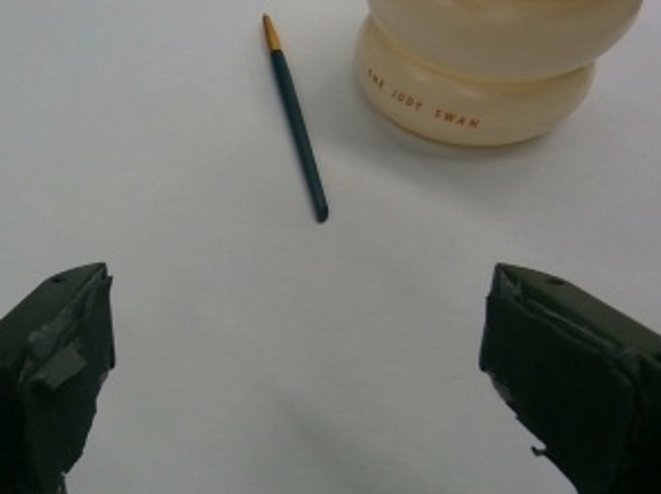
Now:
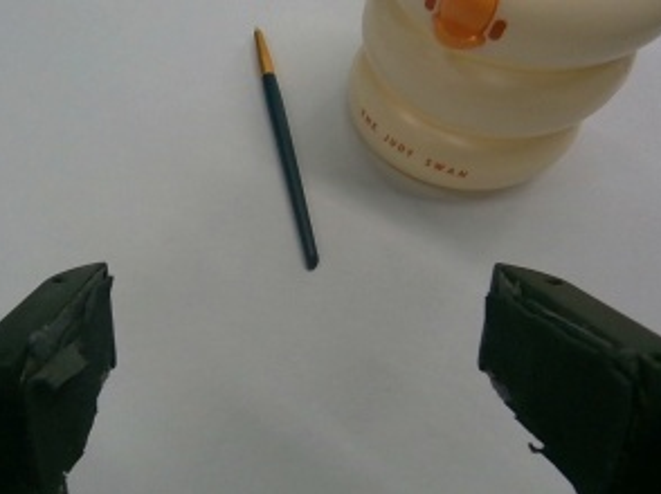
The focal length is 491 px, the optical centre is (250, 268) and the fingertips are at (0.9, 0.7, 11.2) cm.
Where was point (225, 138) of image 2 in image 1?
[234, 108]
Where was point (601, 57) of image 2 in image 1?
out of view
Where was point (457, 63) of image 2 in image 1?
[462, 2]
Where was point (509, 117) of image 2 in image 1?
[520, 55]
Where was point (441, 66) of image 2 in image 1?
[446, 6]
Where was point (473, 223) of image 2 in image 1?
[488, 179]
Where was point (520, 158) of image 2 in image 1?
[535, 104]
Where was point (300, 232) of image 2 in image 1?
[309, 188]
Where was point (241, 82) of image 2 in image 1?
[250, 62]
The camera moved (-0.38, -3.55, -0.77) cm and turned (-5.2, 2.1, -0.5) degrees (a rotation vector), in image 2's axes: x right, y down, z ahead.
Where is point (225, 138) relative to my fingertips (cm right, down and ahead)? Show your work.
In image 1: (234, 108)
Lens distortion: small
With the camera's turn undone = (234, 108) rotated by (5.2, -2.1, 0.5) degrees = (217, 56)
Shift in y = 56 - 138 = -82 px
Pixels from centre = 56 - 268 = -212 px
Depth = (focal length * move down - pixels from centre * move ahead) / shift = (491 * (-3.55) - (-212) * (-0.77)) / (-82) = (-1743.05 - 163.24) / (-82) = -1906.29 / (-82) = 23.2 cm
Right of the camera = (x - centre x) * depth / focal length = (225 - 250) * 23.2 / 491 = -1.2 cm
Down from the camera = (y - centre y) * depth / focal length = (138 - 268) * 23.2 / 491 = -6.1 cm
From the fingertips = (right, down, depth) - fingertips = (-1.2, -6.1, 23.2) - (0.9, 0.7, 11.2) = (-2.1, -6.8, 12.0) cm
Between the fingers? no
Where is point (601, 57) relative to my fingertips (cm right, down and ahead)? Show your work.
In image 1: out of view, so can't triangulate
Depth: about 15.3 cm
Right of the camera: about 11.1 cm
Down from the camera: about -6.7 cm
From the fingertips = (right, down, depth) - fingertips = (11.1, -6.7, 15.3) - (0.9, 0.7, 11.2) = (10.2, -7.4, 4.1) cm
Between the fingers? no
